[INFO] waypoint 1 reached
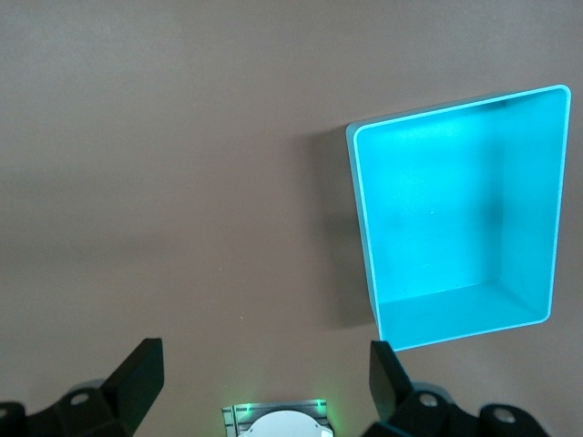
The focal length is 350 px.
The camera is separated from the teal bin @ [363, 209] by 43.5cm.
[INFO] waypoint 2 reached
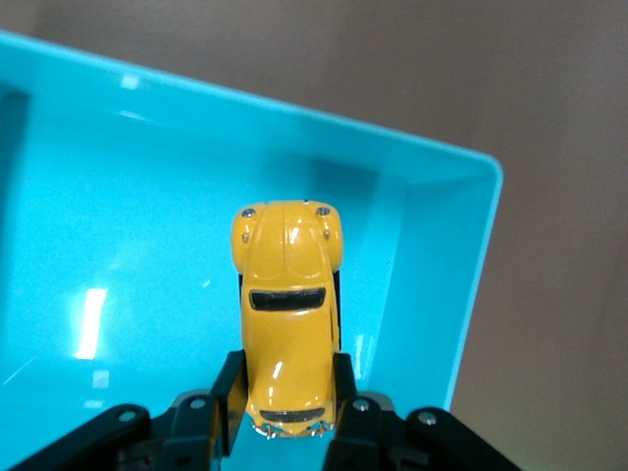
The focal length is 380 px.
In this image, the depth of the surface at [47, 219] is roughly 26.4cm.
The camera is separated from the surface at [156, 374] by 29.3cm.
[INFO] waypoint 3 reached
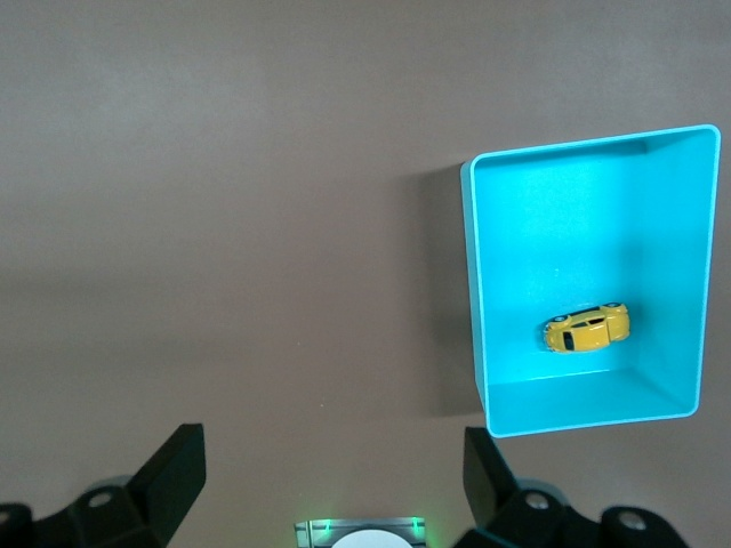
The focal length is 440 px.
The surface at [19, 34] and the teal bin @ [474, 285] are 58.1cm apart.
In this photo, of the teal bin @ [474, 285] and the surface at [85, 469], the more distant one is the surface at [85, 469].
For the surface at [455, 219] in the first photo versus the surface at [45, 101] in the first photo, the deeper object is the surface at [455, 219] in the first photo.
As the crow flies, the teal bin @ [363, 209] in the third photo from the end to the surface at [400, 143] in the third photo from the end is 12.8cm.
